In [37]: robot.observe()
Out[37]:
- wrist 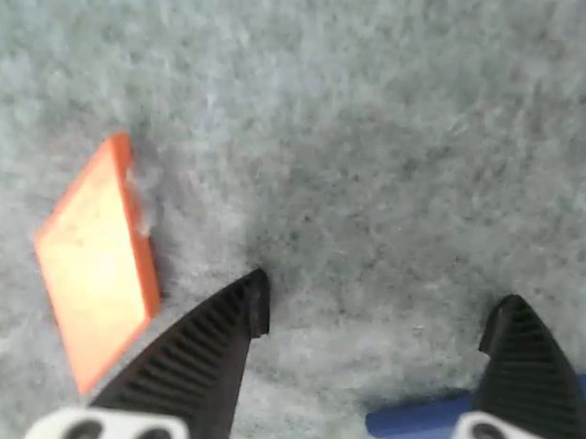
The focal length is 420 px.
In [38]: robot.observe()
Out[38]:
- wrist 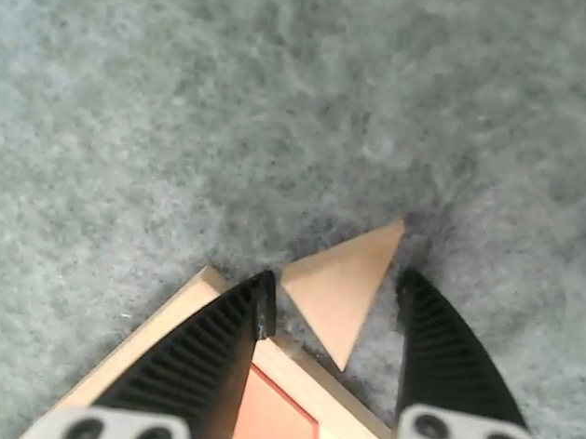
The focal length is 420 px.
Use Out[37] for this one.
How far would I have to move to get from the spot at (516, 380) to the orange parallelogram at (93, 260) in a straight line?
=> 10.2 centimeters
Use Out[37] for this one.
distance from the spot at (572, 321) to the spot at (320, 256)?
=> 7.5 centimeters
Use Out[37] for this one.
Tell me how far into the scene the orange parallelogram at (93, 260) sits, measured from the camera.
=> 10.9 centimeters
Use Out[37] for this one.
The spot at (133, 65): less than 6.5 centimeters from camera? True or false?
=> False
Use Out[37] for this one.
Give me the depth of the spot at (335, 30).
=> 9.5 centimeters
